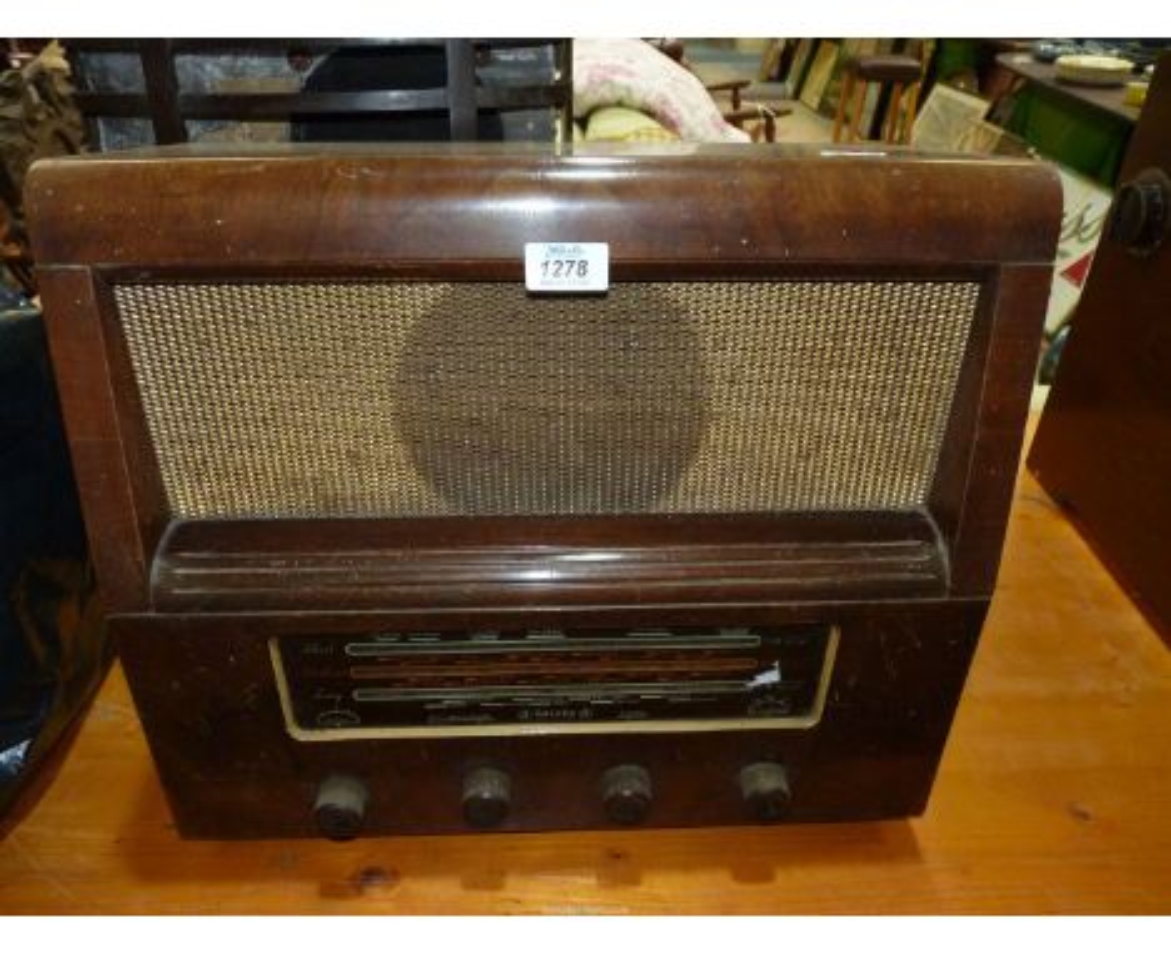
**Hey, how wide's the vintage wooden radio located at (546, 469)? Reply in plain English.**
roughly 50.4 cm

**Length of the speaker grille cloth located at (544, 394)? Reply in plain English.**
Probably 42.6 cm.

**Whats the length of the radio front panel located at (551, 681)
Reply in plain English.**
Somewhere around 31.6 cm.

**Tell me how far into the scene the radio knob row located at (499, 797) sits, measured from the camera. Reply in plain English.**
The radio knob row located at (499, 797) sits about 79.4 cm away.

